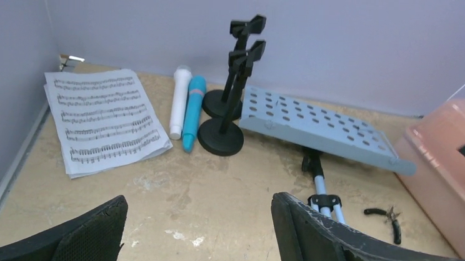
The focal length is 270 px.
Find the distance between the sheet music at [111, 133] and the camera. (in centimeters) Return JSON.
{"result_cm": 57.0}
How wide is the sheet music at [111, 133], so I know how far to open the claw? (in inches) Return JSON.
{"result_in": 8.1}
